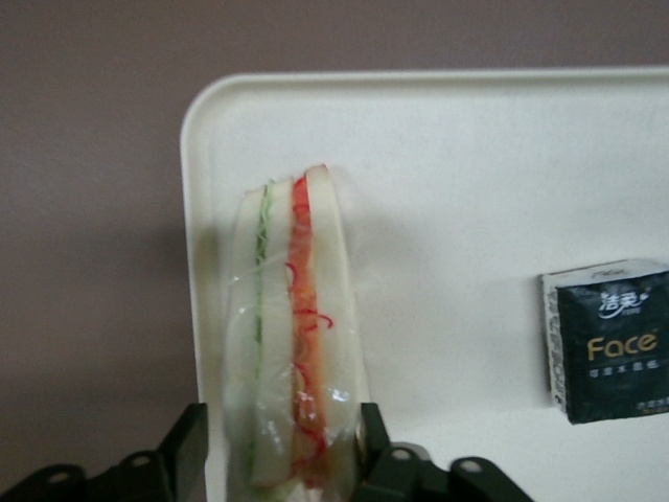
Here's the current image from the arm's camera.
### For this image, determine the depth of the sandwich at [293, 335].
About 0.148 m.

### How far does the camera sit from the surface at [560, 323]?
About 0.207 m.

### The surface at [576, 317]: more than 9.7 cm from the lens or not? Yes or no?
Yes.

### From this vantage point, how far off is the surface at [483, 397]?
About 0.229 m.

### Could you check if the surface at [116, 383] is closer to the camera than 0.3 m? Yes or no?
Yes.

